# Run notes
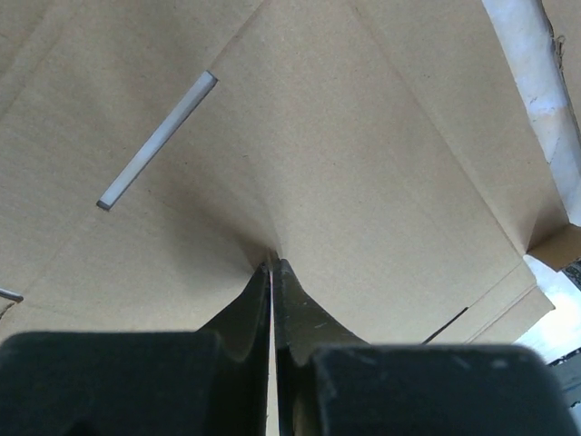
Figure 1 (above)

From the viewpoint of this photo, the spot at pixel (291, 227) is 6 inches away.
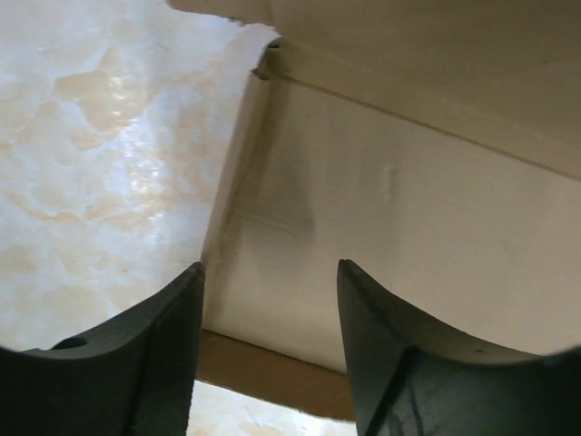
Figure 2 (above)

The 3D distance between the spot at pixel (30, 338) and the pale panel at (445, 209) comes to 9 inches.
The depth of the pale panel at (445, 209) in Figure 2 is 7 inches.
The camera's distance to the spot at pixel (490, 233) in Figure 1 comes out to 8 inches.
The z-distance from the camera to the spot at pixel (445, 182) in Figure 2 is 7 inches.
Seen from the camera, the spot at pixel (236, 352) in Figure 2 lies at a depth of 8 inches.
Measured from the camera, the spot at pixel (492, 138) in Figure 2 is 6 inches away.
